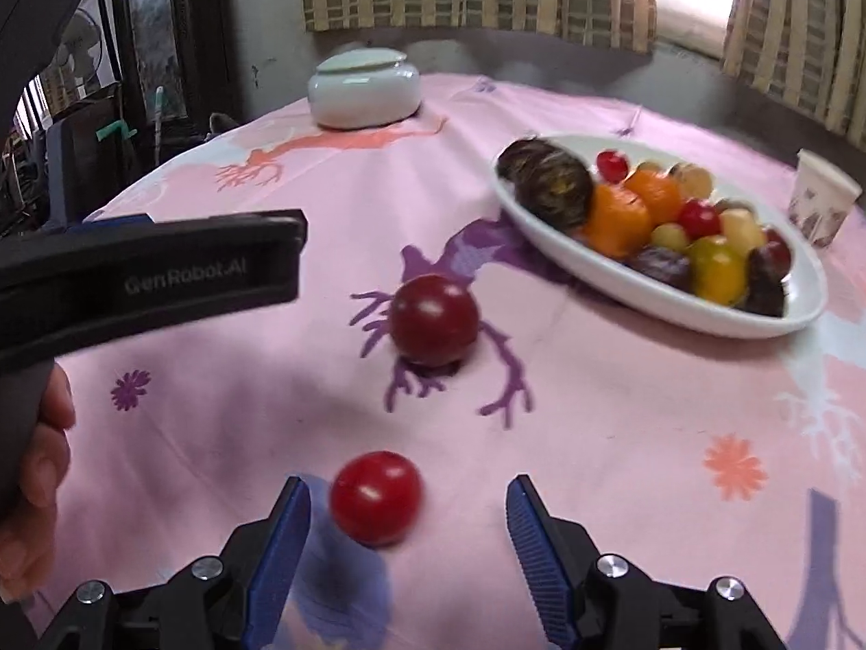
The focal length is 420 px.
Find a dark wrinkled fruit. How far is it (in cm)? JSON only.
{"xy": [555, 188], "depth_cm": 19.5}
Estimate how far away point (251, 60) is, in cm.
110.4
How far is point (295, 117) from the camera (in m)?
0.470
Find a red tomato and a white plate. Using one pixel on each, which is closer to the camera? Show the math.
Red tomato: pixel (376, 495), depth ≈ 12.8 cm
White plate: pixel (703, 315), depth ≈ 15.9 cm
Compare the depths: 12.8 < 15.9
Closer to the camera: red tomato
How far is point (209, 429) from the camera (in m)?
0.174
